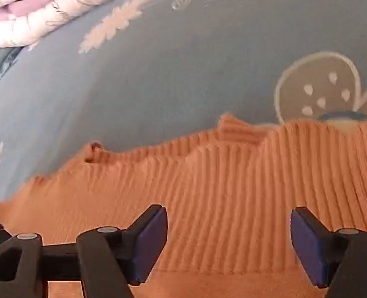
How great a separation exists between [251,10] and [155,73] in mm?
119

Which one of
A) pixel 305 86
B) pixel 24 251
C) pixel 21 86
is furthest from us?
pixel 21 86

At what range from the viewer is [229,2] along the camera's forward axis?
1.256 feet

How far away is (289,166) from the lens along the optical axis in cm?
19.5

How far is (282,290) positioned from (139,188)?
0.128 metres

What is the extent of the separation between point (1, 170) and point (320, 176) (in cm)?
45.8

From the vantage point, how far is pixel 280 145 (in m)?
0.203

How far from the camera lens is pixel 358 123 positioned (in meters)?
0.193

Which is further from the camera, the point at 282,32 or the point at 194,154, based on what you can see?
the point at 282,32

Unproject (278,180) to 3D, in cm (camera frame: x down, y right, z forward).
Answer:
(1.7, 5.1, 19.4)

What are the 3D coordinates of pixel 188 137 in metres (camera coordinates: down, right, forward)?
(-0.009, 0.004, 0.278)

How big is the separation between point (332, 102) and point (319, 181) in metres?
0.071

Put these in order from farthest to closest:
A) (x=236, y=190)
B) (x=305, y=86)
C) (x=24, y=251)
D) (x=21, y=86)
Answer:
(x=21, y=86) > (x=305, y=86) > (x=236, y=190) > (x=24, y=251)

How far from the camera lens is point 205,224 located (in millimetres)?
202

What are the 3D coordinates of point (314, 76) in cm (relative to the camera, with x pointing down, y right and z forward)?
(-5.1, 9.2, 24.7)

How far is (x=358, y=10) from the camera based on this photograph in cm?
25.9

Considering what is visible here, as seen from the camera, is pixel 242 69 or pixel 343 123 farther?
pixel 242 69

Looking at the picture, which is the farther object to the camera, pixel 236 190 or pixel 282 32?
pixel 282 32

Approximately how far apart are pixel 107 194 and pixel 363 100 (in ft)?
0.616

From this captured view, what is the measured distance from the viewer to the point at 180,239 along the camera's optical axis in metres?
0.204

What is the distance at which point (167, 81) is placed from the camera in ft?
1.162

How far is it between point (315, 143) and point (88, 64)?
0.403 meters

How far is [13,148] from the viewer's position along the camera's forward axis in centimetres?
50.8
